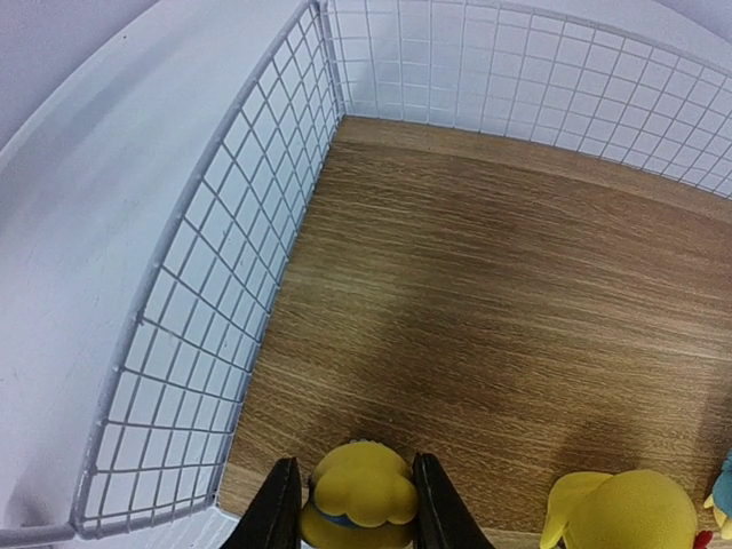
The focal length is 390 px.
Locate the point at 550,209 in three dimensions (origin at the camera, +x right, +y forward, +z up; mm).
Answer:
(85, 158, 29)

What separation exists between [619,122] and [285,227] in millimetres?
160

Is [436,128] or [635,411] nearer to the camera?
[635,411]

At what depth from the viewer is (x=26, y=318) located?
184 mm

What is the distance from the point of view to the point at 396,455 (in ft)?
0.303

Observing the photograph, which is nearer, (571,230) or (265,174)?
(265,174)

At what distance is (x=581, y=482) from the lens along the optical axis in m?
0.107

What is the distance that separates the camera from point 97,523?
0.223 feet

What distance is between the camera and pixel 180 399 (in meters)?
0.103

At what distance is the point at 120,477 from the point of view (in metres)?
0.078

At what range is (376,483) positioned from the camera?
80 mm

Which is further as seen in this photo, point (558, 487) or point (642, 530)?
point (558, 487)

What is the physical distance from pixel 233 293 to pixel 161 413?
0.047 m

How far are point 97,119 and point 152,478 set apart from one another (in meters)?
0.285

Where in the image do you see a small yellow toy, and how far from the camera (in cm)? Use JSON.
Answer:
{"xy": [360, 493], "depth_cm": 7.8}

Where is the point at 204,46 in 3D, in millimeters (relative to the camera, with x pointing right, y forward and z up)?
(-125, 265, 186)

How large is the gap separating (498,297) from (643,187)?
0.340ft

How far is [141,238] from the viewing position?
19.3cm

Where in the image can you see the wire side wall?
[219,344]
